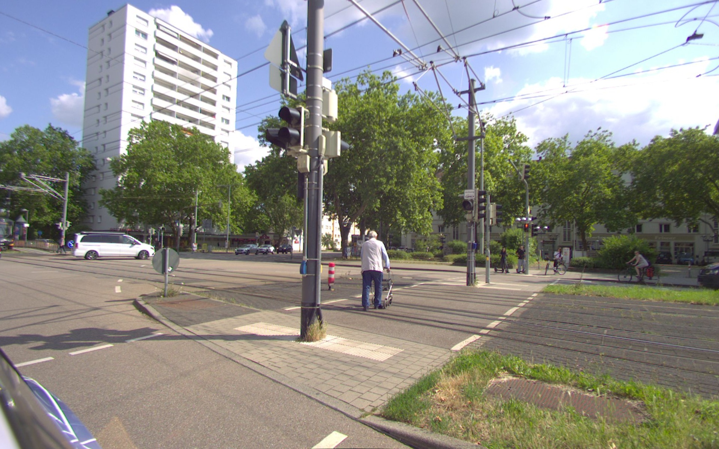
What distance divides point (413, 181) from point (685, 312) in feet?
88.1

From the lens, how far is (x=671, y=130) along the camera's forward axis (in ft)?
153

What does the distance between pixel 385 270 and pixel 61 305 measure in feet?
24.0

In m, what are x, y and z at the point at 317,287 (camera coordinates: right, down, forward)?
(-1.26, 2.15, 12.85)

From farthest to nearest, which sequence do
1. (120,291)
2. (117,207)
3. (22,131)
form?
(22,131), (117,207), (120,291)

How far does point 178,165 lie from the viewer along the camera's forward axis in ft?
202

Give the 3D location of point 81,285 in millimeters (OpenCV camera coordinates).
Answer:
(-8916, 1983, 12199)

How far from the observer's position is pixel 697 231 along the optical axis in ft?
215

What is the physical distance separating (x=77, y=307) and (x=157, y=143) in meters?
56.5

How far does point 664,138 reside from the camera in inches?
1871

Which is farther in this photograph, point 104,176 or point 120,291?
point 104,176

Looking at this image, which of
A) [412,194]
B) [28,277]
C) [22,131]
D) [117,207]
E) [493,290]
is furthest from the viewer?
[22,131]

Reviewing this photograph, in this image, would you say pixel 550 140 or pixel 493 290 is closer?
pixel 493 290

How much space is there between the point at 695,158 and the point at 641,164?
5.80 meters

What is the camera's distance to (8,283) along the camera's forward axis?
12805 mm

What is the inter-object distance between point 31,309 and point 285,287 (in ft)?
21.0

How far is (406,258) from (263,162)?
19.3m

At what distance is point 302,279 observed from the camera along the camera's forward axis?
16.2 meters

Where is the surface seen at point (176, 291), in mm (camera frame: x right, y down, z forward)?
(-5161, 1944, 10902)

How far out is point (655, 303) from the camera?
9.87 metres

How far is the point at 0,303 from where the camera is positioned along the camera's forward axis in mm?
8792

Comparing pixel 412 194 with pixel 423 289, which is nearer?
pixel 423 289

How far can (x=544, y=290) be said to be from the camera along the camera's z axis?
12.6 metres
